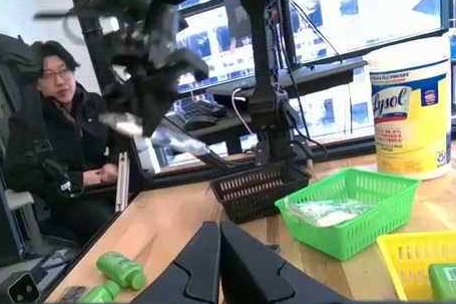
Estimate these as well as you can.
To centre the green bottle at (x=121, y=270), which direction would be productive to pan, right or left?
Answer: left
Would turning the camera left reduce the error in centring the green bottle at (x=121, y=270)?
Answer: yes
